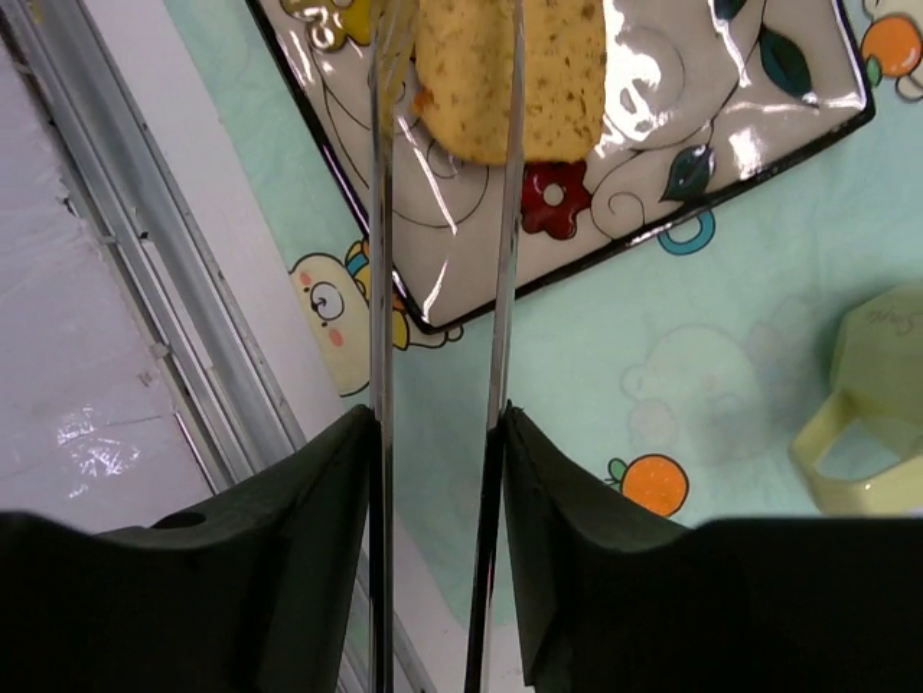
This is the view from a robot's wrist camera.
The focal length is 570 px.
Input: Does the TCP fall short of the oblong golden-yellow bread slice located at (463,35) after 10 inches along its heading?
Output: Nope
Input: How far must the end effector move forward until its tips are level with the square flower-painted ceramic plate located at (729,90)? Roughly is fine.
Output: Approx. 6 inches
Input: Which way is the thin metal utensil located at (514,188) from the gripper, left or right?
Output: Right
